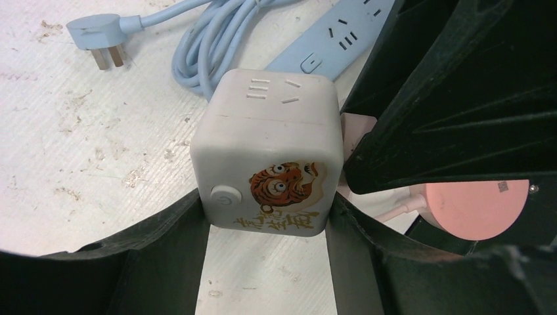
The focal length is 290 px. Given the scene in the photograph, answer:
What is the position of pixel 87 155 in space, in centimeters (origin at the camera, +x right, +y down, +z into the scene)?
(-15.5, -0.5, 23.0)

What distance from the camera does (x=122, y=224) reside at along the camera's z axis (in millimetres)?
236

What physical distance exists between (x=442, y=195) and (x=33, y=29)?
36.3 cm

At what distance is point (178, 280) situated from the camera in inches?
3.94

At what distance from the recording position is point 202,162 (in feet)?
0.344

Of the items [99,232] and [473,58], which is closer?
[473,58]

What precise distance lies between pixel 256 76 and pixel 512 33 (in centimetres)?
8.9

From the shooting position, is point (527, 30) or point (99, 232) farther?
point (99, 232)

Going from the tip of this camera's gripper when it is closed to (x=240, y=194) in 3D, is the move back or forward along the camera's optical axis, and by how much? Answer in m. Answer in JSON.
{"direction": "back", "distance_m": 0.036}

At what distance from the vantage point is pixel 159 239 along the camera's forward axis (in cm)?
8.5

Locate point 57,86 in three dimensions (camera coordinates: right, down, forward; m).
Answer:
(-0.176, -0.060, 0.226)

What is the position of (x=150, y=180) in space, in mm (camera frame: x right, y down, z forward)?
(-106, 17, 238)

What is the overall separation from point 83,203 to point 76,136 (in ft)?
0.179

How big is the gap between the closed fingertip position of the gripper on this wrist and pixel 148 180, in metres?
0.136

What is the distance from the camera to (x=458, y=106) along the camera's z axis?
91 mm

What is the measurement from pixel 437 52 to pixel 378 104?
57 millimetres

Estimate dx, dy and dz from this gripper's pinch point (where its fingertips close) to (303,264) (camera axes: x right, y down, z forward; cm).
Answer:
(2.9, 7.7, 11.0)

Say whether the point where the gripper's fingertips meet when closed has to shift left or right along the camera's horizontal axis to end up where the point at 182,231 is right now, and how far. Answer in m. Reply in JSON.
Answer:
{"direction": "left", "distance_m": 0.030}

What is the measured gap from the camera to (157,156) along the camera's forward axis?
23.8cm

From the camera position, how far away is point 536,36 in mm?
74

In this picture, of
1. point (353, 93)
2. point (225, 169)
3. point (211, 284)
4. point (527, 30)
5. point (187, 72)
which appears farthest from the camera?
point (211, 284)

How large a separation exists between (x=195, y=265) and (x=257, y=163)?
55mm

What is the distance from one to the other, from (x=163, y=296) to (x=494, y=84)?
12.0cm

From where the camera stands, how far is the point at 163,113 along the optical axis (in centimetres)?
23.8

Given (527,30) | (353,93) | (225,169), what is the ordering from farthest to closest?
(353,93) > (225,169) > (527,30)

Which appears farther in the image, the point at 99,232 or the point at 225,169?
the point at 99,232

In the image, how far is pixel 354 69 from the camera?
0.259 metres
